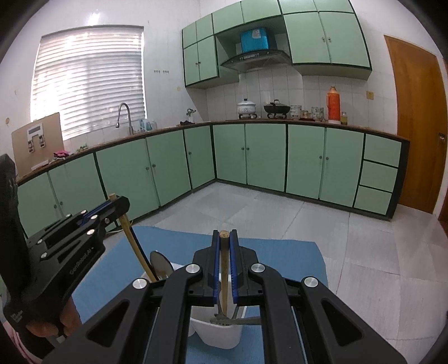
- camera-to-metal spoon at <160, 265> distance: 21.8 cm
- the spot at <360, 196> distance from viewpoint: 120.5 cm
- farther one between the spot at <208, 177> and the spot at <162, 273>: the spot at <208, 177>
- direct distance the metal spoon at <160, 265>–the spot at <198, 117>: 260.1 cm
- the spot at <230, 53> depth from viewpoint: 179.6 cm
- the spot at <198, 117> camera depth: 248.3 cm
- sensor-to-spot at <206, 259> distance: 9.0 cm
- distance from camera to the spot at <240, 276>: 7.7 cm
